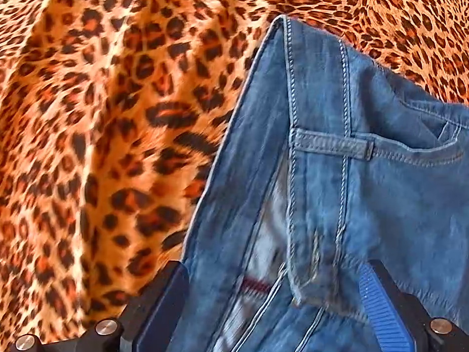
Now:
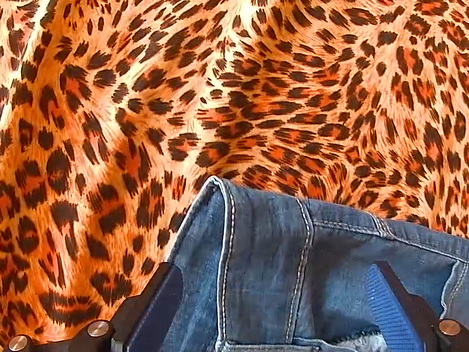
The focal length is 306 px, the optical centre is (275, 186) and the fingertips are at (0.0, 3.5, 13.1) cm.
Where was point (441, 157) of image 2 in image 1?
[418, 37]
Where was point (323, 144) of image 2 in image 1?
[338, 20]
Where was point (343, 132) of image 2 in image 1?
[348, 15]
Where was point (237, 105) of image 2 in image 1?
out of view
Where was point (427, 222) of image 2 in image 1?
[421, 77]
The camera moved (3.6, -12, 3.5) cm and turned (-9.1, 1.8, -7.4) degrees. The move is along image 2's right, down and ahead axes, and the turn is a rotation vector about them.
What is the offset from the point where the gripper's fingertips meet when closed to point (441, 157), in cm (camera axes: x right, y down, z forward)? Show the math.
Same point in image 1: (418, 37)
Lens distortion: too large to triangulate
Depth by eye: about 17.0 cm
Right of the camera: about 10.4 cm
Down from the camera: about -1.8 cm
From the fingertips = (right, down, depth) - fingertips = (10.4, -1.8, 17.0) - (0.0, 3.5, 13.1) = (10.4, -5.3, 3.9) cm
Between the fingers? no
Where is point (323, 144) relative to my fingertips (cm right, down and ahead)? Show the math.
Same point in image 1: (338, 20)
Lens distortion: too large to triangulate
Depth by eye: about 15.4 cm
Right of the camera = (x - centre x) * depth / focal length = (323 - 275) * 15.4 / 306 = 2.4 cm
Down from the camera = (y - centre y) * depth / focal length = (144 - 186) * 15.4 / 306 = -2.1 cm
From the fingertips = (right, down, depth) - fingertips = (2.4, -2.1, 15.4) - (0.0, 3.5, 13.1) = (2.4, -5.6, 2.3) cm
Between the fingers? no
